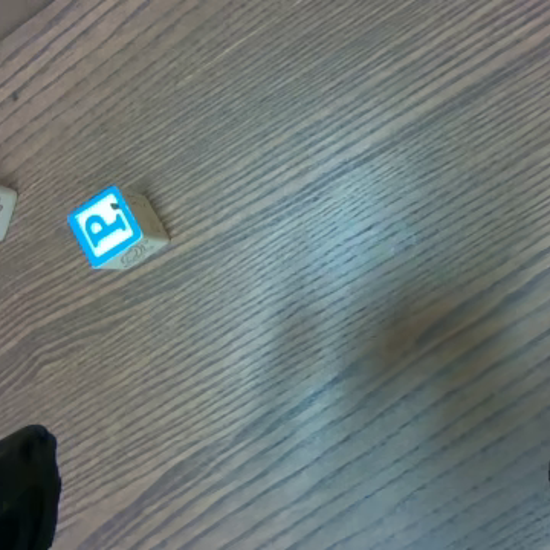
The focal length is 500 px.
Along the gripper's pointing direction, the blue-faced cube at (115, 223) lies ahead of the fingertips by 5.9 inches.
The TCP must translate sideways to align with the blue-faced cube at (115, 223), by 3.8 inches left.
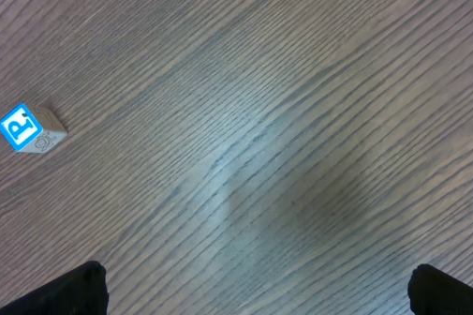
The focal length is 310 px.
Along the gripper's pointing direction, the blue-faced cube at (31, 127) lies ahead of the fingertips by 6.6 inches.
The TCP must translate sideways to align with the blue-faced cube at (31, 127), by 7.7 inches left.
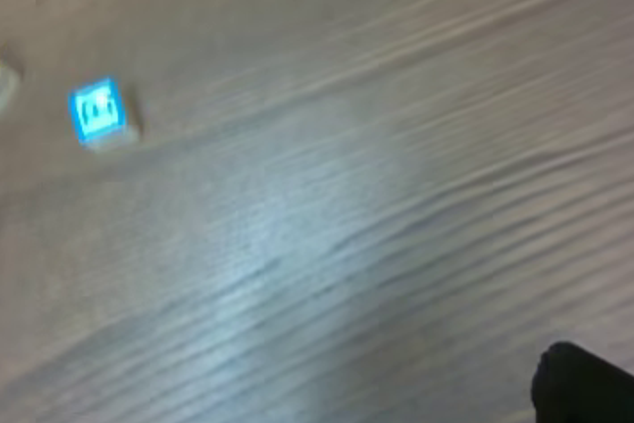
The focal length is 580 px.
Along the gripper's pointing direction, the blue-faced cube at (104, 125) lies ahead of the fingertips by 9.6 inches.
The TCP must translate sideways to align with the blue-faced cube at (104, 125), by 3.6 inches left.
